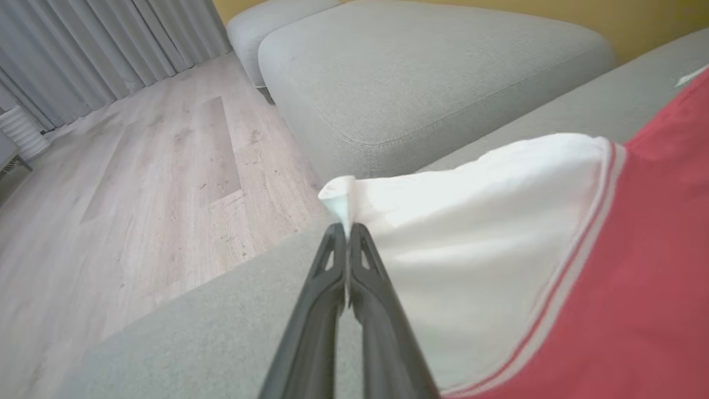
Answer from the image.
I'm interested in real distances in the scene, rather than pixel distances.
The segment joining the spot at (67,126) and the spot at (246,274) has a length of 11 ft.
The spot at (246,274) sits 1 ft from the camera.
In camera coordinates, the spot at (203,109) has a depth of 6 ft.
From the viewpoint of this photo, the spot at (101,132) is 7 ft away.
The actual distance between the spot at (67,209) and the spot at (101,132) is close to 4 ft.
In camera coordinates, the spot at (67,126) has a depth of 8 ft.
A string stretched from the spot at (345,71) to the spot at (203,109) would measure 5 ft.
